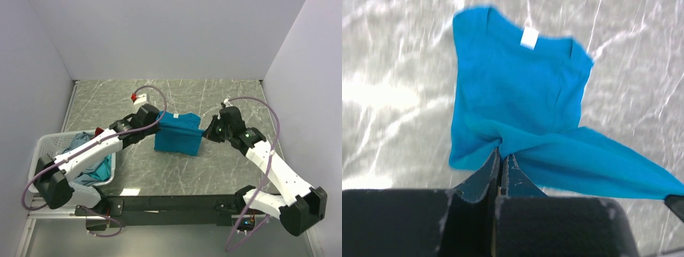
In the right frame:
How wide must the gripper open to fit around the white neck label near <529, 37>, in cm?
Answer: I'd say 2.6 cm.
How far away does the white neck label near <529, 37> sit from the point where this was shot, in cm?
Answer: Roughly 34.5 cm.
